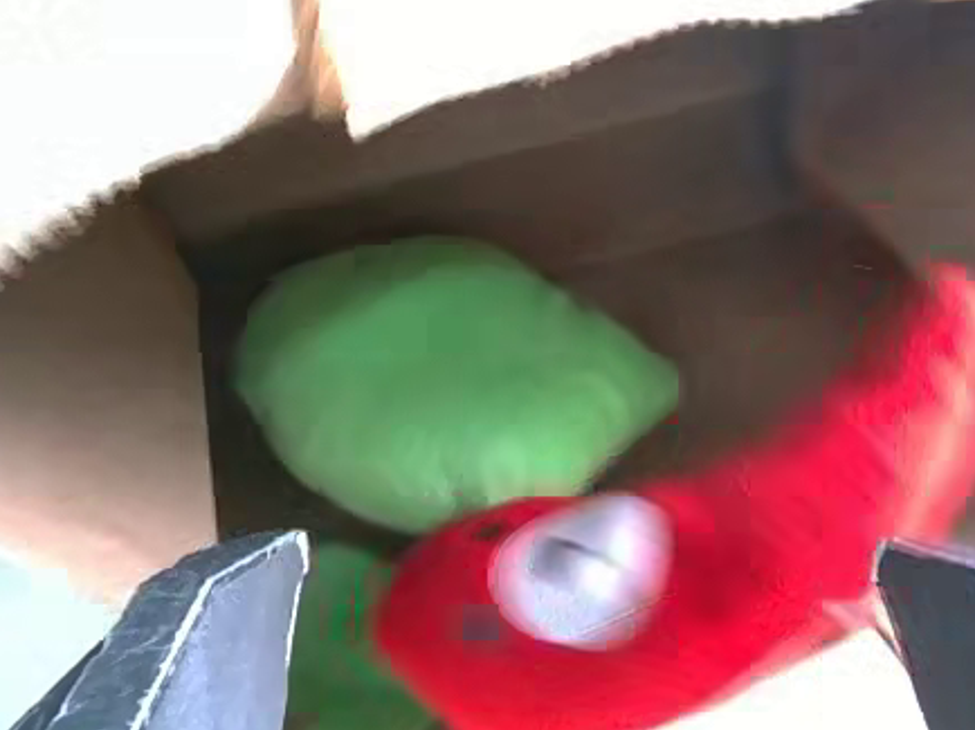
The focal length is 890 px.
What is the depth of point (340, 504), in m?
0.187
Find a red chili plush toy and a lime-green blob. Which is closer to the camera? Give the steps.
Red chili plush toy: at (558, 623), depth ≈ 13.6 cm
Lime-green blob: at (423, 380), depth ≈ 18.7 cm
Comparison: 13.6 < 18.7
Closer to the camera: red chili plush toy
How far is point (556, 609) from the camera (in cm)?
13.5
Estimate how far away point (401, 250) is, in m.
0.201
